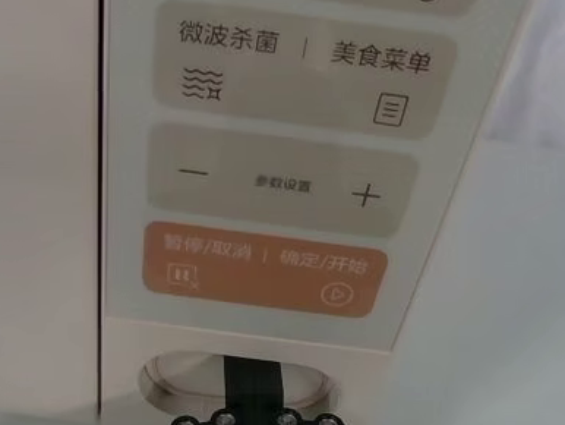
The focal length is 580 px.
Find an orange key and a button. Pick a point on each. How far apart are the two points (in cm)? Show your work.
Orange key: at (262, 271), depth ~ 14.1 cm
Button: at (182, 371), depth ~ 16.3 cm
Difference in the image plane ~ 3.9 cm
Depth difference = 16.3 - 14.1 = 2.2 cm
Straight-line distance = sqrt(difference in the image plane**2 + depth difference**2) = sqrt(3.9**2 + 2.2**2) = 4.5 cm
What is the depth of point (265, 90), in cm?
11.6
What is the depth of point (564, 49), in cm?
44.6
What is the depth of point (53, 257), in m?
0.143
